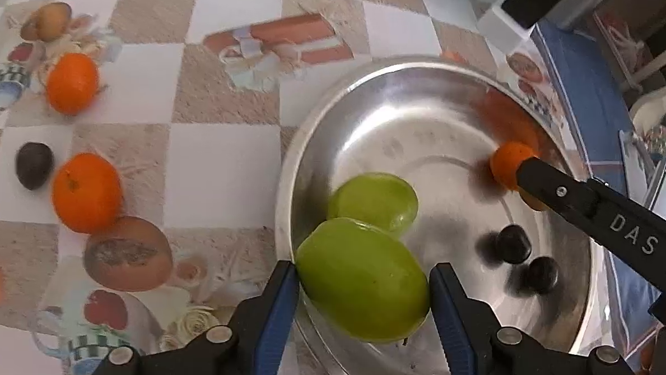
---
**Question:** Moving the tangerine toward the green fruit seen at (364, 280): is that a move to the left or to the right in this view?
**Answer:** right

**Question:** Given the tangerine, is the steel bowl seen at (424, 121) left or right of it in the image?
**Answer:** right

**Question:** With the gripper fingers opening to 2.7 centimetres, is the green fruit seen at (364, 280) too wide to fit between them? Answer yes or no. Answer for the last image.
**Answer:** yes

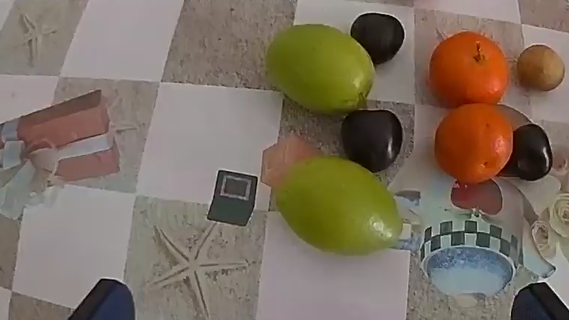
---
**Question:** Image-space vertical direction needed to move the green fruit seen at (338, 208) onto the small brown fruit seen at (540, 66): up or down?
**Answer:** up

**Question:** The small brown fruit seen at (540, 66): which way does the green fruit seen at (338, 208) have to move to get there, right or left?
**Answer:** right

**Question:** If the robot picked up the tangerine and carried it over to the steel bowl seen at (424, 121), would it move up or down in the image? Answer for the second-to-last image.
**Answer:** up

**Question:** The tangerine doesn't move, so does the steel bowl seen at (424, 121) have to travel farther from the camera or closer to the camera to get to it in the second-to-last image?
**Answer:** closer

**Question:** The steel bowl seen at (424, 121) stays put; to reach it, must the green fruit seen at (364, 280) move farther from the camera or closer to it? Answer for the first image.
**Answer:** farther

